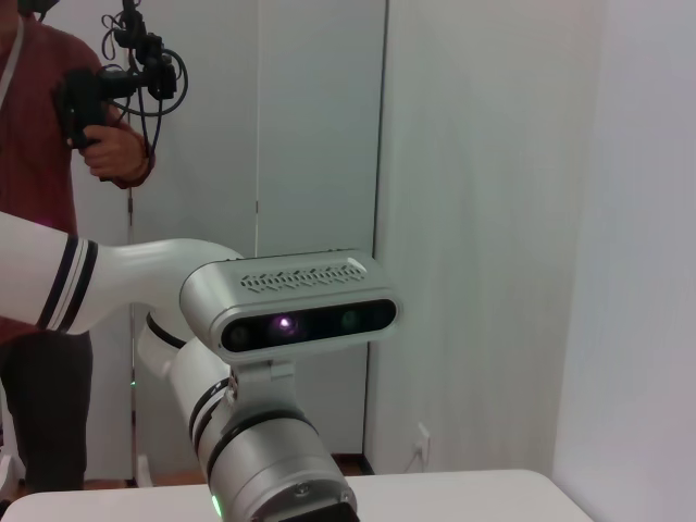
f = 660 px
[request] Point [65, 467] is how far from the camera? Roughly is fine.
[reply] 142 centimetres
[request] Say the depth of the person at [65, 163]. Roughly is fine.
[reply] 124 centimetres
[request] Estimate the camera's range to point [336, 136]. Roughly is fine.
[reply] 199 centimetres
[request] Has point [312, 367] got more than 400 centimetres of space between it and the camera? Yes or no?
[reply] no
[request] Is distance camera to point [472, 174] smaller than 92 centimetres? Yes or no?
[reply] no
